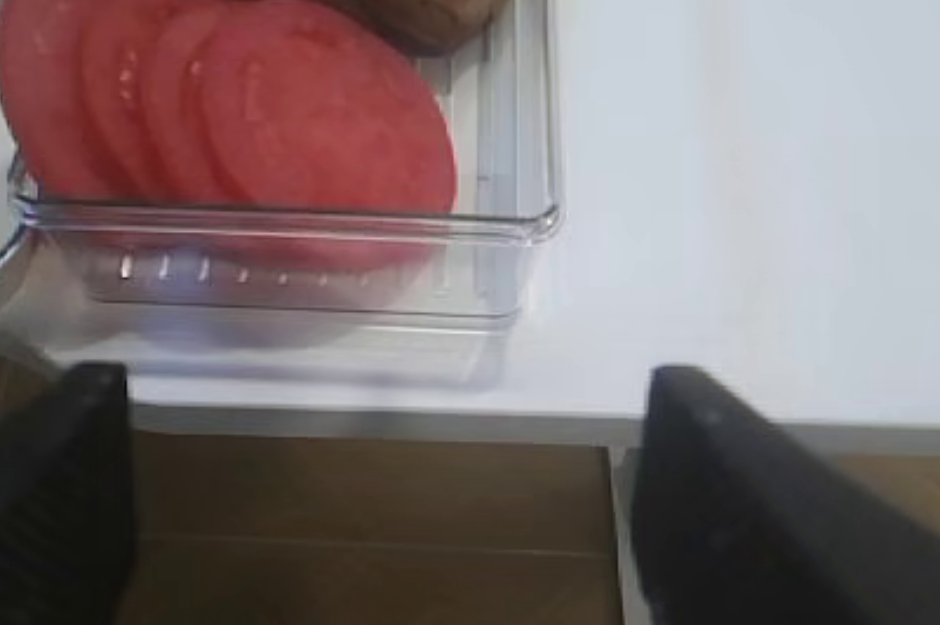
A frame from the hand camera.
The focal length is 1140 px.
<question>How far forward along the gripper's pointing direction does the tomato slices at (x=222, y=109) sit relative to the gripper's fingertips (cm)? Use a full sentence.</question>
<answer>Along where the gripper points, the separation between its tips and the tomato slices at (x=222, y=109) is 17.2 centimeters.</answer>
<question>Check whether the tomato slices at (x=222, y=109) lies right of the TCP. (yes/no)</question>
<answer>no</answer>
